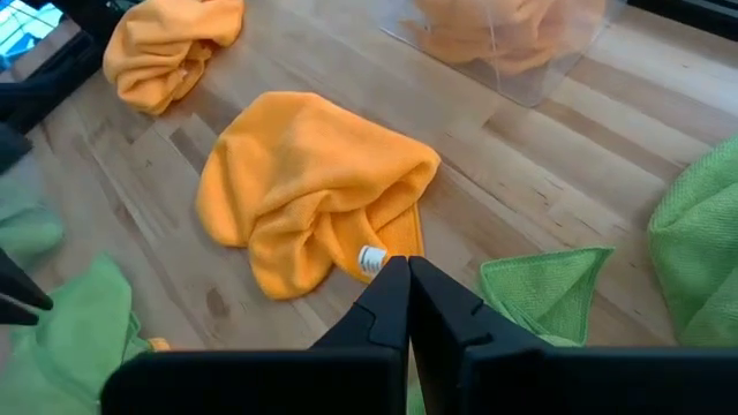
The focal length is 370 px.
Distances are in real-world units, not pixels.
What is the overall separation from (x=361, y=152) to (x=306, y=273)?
0.378 feet

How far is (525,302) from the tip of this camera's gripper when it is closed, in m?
0.18

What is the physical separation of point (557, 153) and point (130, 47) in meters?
0.51

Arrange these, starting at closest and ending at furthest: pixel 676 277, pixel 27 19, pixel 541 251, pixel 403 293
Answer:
pixel 403 293
pixel 676 277
pixel 541 251
pixel 27 19

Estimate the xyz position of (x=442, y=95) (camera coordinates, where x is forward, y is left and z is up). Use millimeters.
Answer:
(370, -66, 112)

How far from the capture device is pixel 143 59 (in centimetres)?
45.5

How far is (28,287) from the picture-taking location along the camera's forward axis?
25.4 cm

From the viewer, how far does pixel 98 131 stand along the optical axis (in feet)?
1.63

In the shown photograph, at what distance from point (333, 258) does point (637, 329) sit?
0.749 ft

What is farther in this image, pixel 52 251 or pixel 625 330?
pixel 52 251

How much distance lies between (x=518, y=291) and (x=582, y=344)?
5.6 cm

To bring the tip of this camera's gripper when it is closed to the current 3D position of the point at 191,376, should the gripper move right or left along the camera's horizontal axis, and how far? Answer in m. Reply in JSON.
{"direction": "left", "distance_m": 0.028}

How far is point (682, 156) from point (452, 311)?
319mm

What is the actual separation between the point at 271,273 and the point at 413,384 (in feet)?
0.50

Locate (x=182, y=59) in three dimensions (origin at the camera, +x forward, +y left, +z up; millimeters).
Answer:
(462, 241, 186)

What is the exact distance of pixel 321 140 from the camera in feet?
1.14

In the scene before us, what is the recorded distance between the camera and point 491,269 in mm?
259

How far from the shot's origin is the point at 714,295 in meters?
0.22

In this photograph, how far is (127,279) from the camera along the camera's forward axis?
1.281ft

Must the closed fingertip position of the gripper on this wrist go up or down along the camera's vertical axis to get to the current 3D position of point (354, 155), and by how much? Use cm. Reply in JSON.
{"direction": "up", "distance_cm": 6.5}

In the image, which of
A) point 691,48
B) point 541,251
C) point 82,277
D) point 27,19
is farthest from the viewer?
point 27,19

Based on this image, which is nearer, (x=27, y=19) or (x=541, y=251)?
(x=541, y=251)

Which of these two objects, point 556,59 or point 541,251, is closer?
point 541,251

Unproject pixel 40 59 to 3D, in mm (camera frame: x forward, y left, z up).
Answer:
(602, 545, 243)

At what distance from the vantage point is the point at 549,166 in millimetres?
315

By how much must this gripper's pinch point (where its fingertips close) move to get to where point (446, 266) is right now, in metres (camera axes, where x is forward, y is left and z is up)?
(0.198, -0.048, -0.029)

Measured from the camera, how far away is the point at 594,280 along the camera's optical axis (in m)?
0.27
